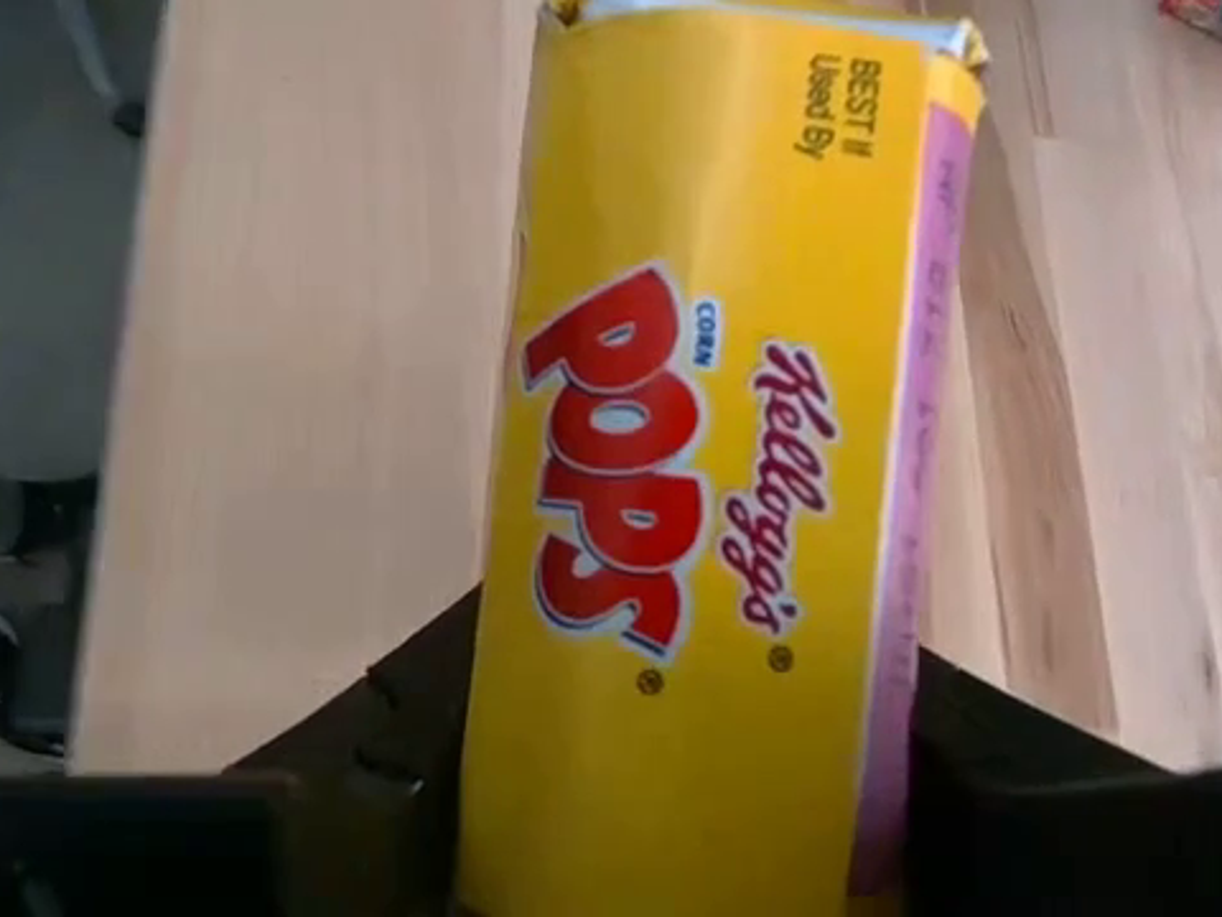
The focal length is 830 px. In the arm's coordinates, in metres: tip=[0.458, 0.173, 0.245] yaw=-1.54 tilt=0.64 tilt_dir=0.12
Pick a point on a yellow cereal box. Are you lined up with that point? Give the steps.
Yellow cereal box: pixel (719, 485)
Spot straight below the gripper: (648, 602)
Offset right in the picture ~ 0.004 m
Offset up in the picture ~ 0.004 m
Picture right, in the arm's axes = (cos(yaw), sin(yaw)) = (cos(-1.54), sin(-1.54)) = (0.031, -1.000)
Picture up, in the arm's axes = (-sin(yaw), cos(yaw)) = (1.000, 0.031)
Move = offset right * picture right + offset up * picture up = 0.004 * (0.031, -1.000) + 0.004 * (1.000, 0.031) = (0.004, -0.004) m
New position = tip + move = (0.458, 0.173) + (0.004, -0.004) = (0.462, 0.169) m
Distance to move = sqrt(0.004**2 + (-0.004)**2) = 0.006 m
Lined up (within 0.02 m)? 0.006 < 0.02, so yes
